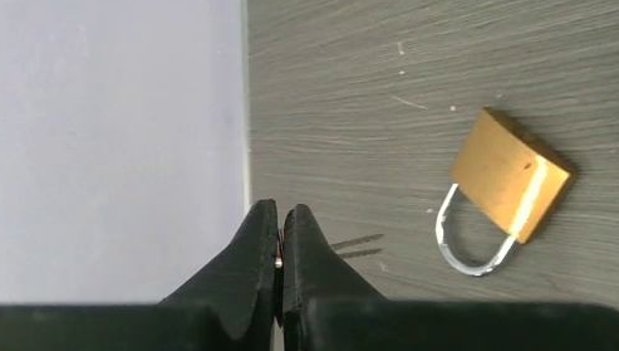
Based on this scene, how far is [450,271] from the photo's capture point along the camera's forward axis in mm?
371

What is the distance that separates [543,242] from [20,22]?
1.757ft

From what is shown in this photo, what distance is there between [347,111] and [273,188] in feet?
0.477

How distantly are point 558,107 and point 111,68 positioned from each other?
0.485 m

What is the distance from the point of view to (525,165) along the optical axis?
11.73 inches

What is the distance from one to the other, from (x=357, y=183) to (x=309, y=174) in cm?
7.1

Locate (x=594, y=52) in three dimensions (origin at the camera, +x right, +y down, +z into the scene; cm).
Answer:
(14.7, -6.4, 28.1)

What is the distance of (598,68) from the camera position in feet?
0.918

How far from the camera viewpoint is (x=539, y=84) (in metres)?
0.308

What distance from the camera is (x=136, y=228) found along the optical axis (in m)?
0.634

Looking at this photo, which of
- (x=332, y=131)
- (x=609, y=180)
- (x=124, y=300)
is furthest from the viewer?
(x=124, y=300)

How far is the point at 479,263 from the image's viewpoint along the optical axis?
350mm

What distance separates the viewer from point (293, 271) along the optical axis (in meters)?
0.096

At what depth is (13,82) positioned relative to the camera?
1.808 feet

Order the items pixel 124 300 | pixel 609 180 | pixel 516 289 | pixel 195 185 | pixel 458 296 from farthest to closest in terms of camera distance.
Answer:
pixel 195 185, pixel 124 300, pixel 458 296, pixel 516 289, pixel 609 180

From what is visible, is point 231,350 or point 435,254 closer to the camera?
point 231,350

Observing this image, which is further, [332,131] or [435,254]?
[332,131]

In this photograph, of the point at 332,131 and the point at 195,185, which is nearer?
the point at 332,131

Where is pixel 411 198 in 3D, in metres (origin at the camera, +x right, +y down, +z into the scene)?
(0.073, 0.016, 0.398)

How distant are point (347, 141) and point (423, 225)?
10.6 centimetres

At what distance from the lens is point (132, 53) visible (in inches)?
24.49

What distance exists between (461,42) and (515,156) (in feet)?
0.301

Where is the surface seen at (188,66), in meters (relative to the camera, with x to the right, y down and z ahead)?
(-0.149, -0.135, 0.662)
